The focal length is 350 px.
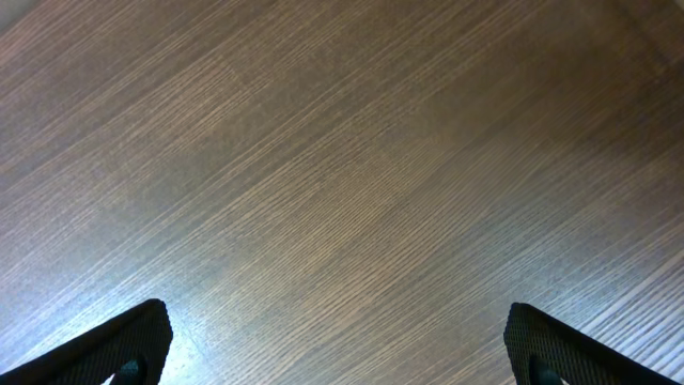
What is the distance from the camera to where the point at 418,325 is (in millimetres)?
282

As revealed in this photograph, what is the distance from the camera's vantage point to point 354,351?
0.284 metres

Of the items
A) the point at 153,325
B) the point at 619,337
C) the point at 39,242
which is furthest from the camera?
the point at 39,242

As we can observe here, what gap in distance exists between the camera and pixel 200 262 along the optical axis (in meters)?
0.293

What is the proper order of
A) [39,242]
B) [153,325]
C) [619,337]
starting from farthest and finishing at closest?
[39,242], [619,337], [153,325]

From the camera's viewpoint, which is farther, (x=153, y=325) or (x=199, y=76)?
(x=199, y=76)

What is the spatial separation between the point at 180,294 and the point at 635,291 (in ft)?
1.223

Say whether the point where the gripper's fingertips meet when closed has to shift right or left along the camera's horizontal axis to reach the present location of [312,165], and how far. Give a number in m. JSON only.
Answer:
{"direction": "left", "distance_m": 0.022}

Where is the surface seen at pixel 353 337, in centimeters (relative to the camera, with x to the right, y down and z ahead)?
(1.2, 12.0, 28.5)

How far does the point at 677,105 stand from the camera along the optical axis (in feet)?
0.912

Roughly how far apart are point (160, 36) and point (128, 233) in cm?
17.3

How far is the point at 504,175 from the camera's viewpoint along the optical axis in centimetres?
28.3

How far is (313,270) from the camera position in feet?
0.945

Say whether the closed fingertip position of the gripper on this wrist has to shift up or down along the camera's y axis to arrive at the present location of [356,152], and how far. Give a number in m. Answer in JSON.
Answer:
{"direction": "up", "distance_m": 0.067}

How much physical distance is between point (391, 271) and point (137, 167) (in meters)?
0.234

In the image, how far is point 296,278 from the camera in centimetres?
28.9

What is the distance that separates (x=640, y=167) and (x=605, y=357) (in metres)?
0.294

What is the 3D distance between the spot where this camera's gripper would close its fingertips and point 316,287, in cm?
19.9

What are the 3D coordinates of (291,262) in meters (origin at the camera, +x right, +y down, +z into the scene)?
(-0.040, 0.059, 0.289)

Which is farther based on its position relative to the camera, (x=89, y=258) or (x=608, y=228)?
(x=89, y=258)

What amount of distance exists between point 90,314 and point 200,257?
11.0 cm

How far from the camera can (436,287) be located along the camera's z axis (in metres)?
0.283

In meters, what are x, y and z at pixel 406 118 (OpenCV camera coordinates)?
(0.056, -0.061, 0.288)

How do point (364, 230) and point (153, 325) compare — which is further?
point (364, 230)

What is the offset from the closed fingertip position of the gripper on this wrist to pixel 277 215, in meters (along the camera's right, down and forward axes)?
(-0.051, -0.014, 0.196)

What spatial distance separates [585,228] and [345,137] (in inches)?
8.19

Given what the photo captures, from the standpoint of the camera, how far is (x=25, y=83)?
0.305 metres
